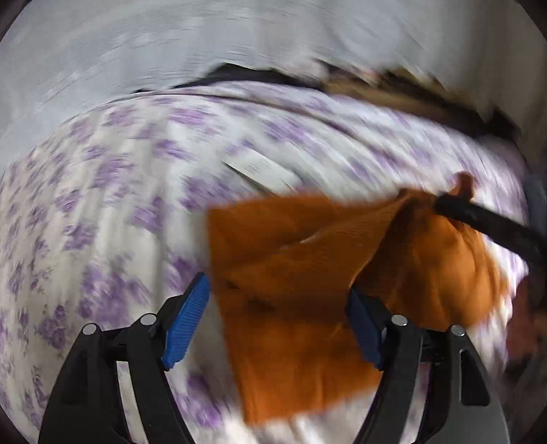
Prompt: Distance of the floral bedsheet near (98,201) from the lens? Give it in inches.
Response: 7.7

Prompt: pixel (316,177) vs the orange garment near (298,308), which is further away
Response: pixel (316,177)

Prompt: I want the one farther from the camera, pixel (284,157) or pixel (328,105).
Response: pixel (328,105)

